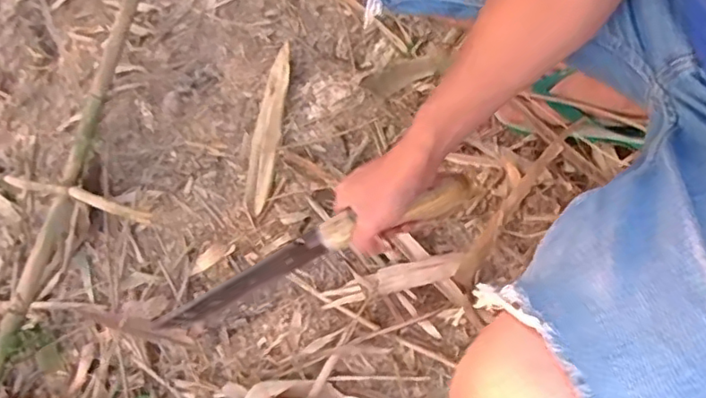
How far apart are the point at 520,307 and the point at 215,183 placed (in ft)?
2.224

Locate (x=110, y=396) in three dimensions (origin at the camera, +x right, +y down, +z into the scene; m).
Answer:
(-0.353, 0.288, 0.874)

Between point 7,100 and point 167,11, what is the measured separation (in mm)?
413

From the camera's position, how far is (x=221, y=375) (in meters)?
0.790

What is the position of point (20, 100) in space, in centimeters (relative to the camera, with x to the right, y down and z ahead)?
(-68.5, -20.2, 123.3)

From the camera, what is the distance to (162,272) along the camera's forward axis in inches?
34.59

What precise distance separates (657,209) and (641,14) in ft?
0.623

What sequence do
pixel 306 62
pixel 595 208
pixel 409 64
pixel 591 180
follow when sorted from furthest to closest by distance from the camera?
pixel 306 62 > pixel 409 64 > pixel 591 180 > pixel 595 208

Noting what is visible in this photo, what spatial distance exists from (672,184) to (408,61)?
50.3 cm

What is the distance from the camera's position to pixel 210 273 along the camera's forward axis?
0.850m

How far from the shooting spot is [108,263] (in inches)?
37.29

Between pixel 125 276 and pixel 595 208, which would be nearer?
pixel 595 208

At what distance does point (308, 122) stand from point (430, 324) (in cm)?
35.6

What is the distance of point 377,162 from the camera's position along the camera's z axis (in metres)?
0.552

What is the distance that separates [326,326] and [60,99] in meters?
0.744

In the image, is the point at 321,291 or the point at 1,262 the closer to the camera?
the point at 321,291

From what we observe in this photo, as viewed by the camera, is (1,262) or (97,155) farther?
(1,262)

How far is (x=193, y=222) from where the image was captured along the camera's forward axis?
0.897m

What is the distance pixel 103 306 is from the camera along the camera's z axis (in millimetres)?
930

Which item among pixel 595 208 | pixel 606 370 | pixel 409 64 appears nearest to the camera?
pixel 606 370

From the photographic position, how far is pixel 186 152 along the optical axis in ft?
3.141

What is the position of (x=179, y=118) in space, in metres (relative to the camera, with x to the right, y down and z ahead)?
(-0.285, -0.132, 0.984)

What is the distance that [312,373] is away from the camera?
741 millimetres
